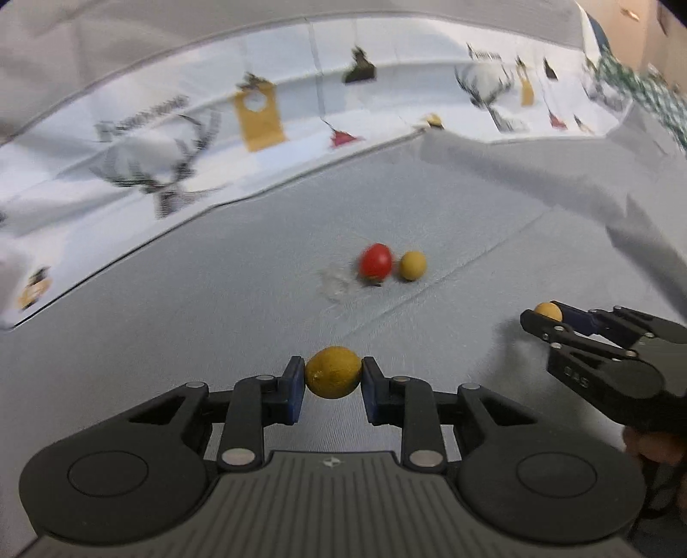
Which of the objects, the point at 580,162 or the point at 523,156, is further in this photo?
the point at 580,162

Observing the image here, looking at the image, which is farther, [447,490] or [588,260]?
[588,260]

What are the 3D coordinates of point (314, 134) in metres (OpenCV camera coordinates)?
(-0.031, -0.227, 0.438)

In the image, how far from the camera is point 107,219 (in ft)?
1.143

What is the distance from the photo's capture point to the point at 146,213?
35.3 centimetres

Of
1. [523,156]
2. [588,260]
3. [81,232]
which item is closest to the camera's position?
[588,260]

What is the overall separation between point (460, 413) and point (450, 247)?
24.3 centimetres

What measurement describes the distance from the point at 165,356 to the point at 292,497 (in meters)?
0.231

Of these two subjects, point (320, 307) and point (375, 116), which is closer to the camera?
point (320, 307)

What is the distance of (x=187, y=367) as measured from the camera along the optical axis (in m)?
0.231

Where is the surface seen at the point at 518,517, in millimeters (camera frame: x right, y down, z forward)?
(32, 40, 38)

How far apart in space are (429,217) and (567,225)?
0.676 ft

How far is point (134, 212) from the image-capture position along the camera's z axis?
1.165ft

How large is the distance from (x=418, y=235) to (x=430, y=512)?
29.6 centimetres

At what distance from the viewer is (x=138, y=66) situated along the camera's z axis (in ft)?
0.899

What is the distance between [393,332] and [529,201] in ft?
0.924

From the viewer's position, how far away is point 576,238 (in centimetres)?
32.1

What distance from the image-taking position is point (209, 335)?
24.9 cm

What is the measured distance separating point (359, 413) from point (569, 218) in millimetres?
377

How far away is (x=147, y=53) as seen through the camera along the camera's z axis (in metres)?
0.270

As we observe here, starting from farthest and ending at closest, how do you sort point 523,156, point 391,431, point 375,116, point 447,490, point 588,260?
point 375,116 → point 523,156 → point 588,260 → point 391,431 → point 447,490

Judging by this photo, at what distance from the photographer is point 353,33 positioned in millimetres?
364

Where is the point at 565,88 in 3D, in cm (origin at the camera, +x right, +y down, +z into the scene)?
(64.1, -55.2, 58.2)
